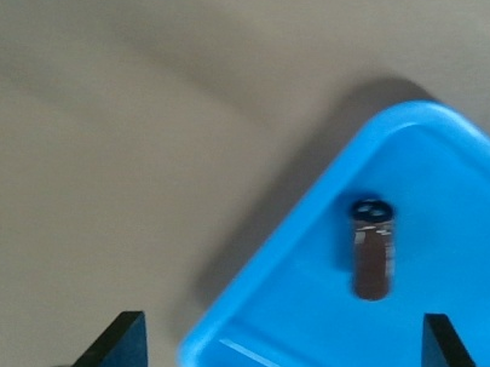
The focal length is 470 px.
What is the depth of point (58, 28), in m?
0.26
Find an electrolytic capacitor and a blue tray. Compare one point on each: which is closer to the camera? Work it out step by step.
Electrolytic capacitor: at (373, 216), depth ≈ 28.8 cm
Blue tray: at (318, 361), depth ≈ 36.6 cm
Compare the depths: 28.8 < 36.6
Closer to the camera: electrolytic capacitor
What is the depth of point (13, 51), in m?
0.26
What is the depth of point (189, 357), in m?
0.32
